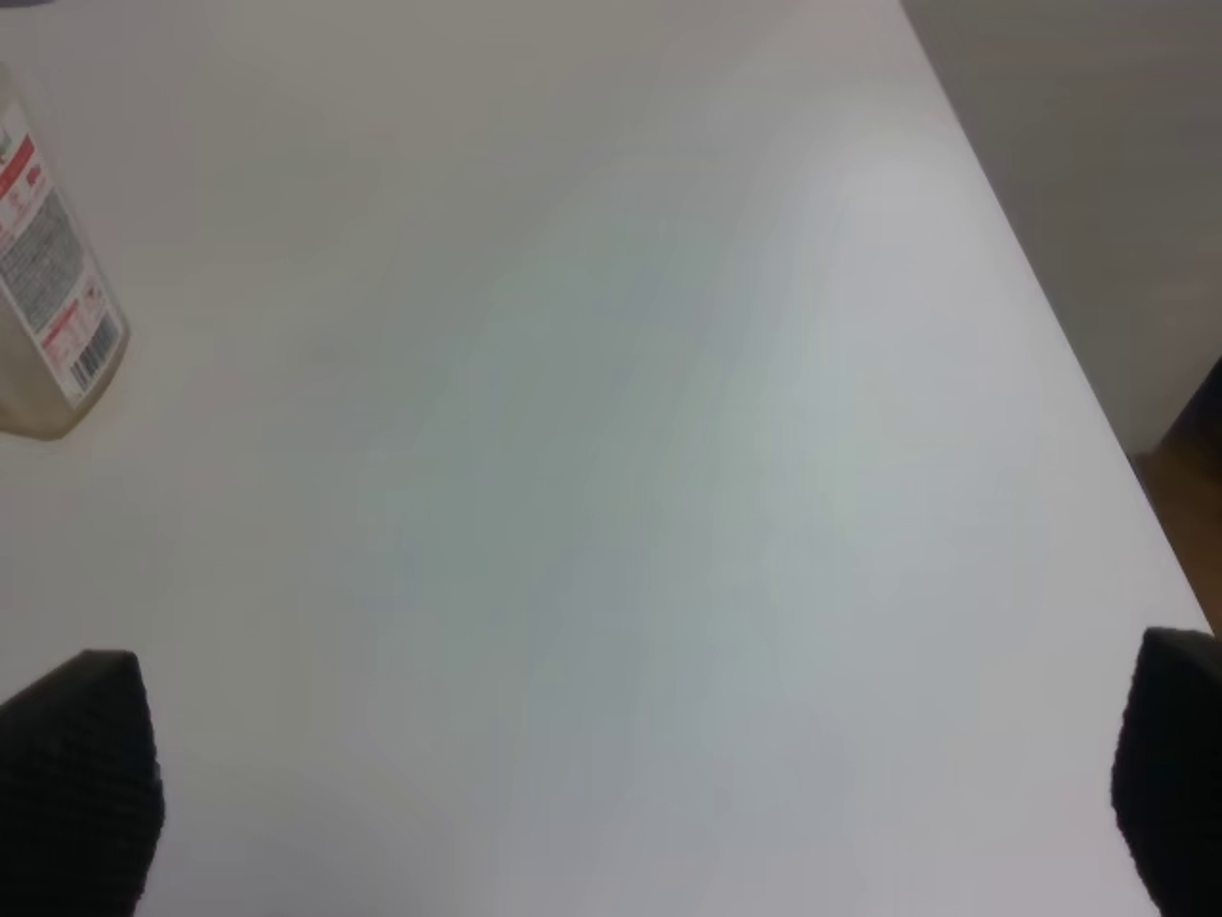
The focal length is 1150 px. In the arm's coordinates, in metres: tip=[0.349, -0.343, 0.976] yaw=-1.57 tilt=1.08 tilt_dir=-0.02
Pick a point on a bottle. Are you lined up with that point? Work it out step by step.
Bottle: pixel (48, 287)
Going straight down, the gripper lands: below the picture
Error right in the picture ≈ -0.183 m
Error up in the picture ≈ 0.240 m
Picture right, in the arm's axes = (cos(yaw), sin(yaw)) = (cos(-1.57), sin(-1.57)) = (0.001, -1.000)
Picture up, in the arm's axes = (-sin(yaw), cos(yaw)) = (1.000, 0.001)
Move = error right * picture right + error up * picture up = -0.183 * (0.001, -1.000) + 0.240 * (1.000, 0.001) = (0.240, 0.183) m
Target = tip + move = (0.349, -0.343) + (0.240, 0.183) = (0.589, -0.160) m
Distance to move = sqrt(0.240^2 + 0.183^2) = 0.302 m
Lined up (within 0.02 m)? 0.302 >= 0.02, so no
